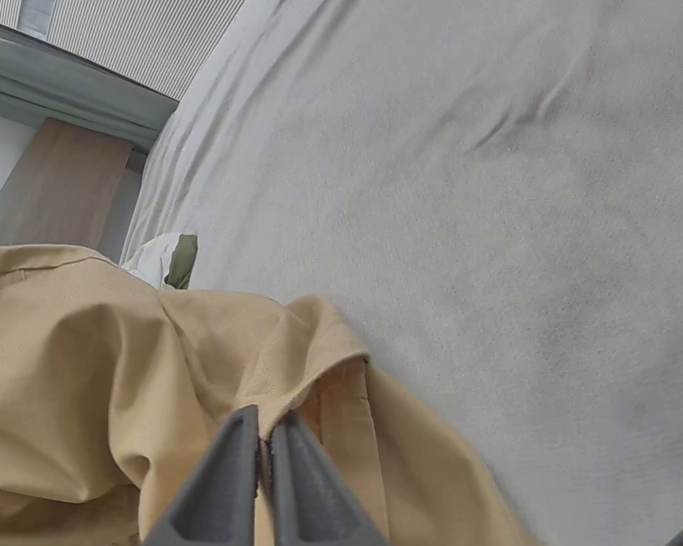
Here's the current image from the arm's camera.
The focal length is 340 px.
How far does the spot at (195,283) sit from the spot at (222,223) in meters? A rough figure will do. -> It comes to 0.09 meters.
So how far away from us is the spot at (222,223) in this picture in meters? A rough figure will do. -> About 0.39 meters from the camera.
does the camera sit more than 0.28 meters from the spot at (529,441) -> no
